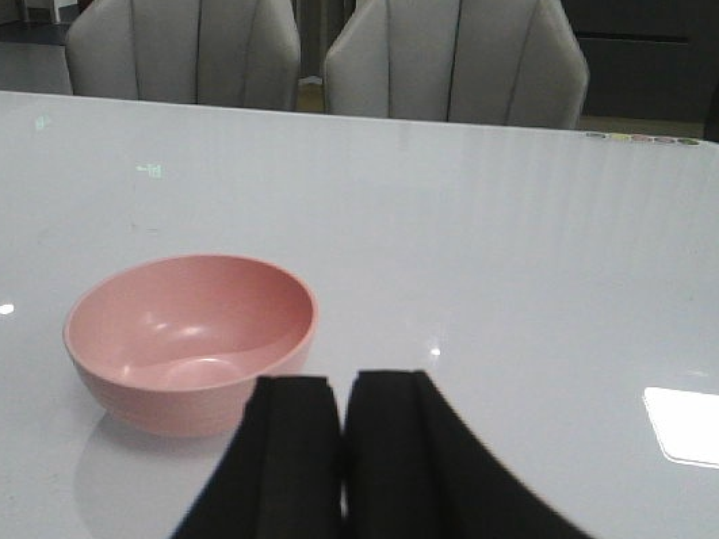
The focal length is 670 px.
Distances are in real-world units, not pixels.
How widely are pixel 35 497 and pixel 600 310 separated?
0.383 meters

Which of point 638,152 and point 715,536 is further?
point 638,152

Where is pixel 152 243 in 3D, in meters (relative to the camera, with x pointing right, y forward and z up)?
(-0.174, 0.554, 0.022)

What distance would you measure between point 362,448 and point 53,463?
29.8cm

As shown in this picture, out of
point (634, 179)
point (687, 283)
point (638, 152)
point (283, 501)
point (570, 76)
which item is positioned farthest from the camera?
point (570, 76)

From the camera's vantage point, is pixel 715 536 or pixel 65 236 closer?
pixel 715 536

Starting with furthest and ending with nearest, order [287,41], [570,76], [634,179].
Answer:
1. [287,41]
2. [570,76]
3. [634,179]

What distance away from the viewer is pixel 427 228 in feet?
1.982

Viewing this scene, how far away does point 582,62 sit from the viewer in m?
1.163

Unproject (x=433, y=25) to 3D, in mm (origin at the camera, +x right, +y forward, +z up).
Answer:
(143, 1275, 469)

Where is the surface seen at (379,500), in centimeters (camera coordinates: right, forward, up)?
(0.2, 8.6, -2.9)

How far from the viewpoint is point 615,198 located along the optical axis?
0.685 meters

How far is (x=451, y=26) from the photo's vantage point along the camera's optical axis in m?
1.281

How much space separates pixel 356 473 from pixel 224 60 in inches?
53.93

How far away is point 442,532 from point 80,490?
293mm

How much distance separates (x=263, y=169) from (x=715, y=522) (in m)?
0.520

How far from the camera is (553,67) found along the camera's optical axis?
46.81 inches

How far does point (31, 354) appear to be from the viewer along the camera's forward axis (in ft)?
1.357

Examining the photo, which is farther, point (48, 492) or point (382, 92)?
point (382, 92)

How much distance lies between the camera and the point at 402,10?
1.263 m

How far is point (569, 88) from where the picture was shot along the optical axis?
3.840 ft

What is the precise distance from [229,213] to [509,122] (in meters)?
0.795

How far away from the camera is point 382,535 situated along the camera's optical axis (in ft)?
0.266
